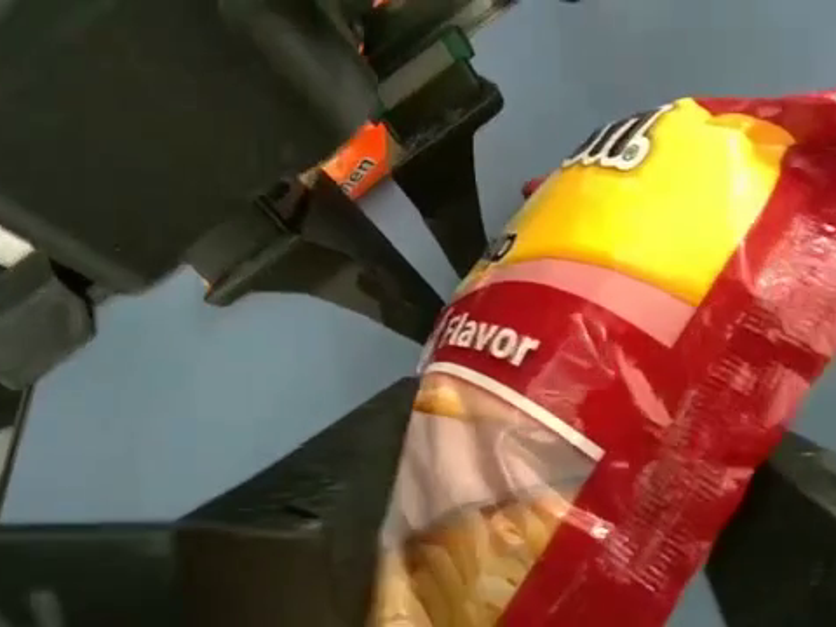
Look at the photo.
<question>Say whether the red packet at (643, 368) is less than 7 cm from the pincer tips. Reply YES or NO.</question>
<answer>YES</answer>
